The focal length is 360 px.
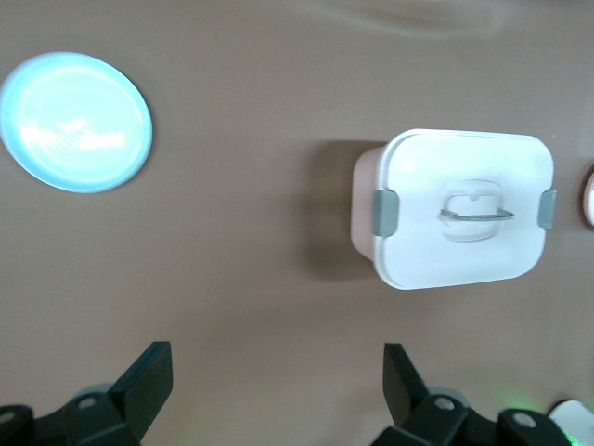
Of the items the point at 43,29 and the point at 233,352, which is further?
the point at 233,352

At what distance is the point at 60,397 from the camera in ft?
1.834

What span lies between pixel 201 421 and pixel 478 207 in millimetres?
597

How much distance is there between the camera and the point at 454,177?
54.2cm

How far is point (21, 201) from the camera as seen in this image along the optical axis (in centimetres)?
50.3

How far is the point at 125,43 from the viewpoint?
0.513 metres

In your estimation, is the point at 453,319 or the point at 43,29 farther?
the point at 453,319

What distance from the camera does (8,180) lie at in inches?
19.48

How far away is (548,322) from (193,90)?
0.954 meters

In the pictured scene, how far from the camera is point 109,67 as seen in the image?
498 millimetres

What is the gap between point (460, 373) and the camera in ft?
2.674

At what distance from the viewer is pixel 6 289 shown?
0.514 metres

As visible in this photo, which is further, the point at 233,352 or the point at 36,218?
the point at 233,352

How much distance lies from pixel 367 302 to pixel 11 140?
624 millimetres

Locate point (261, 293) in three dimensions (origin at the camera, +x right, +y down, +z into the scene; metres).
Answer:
(-0.068, 0.117, 0.636)

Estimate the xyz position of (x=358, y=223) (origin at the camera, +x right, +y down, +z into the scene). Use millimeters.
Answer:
(100, -6, 616)

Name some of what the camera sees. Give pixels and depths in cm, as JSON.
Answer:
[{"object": "box", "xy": [454, 208], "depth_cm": 55.0}]

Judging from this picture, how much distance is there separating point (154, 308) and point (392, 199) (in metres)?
0.412
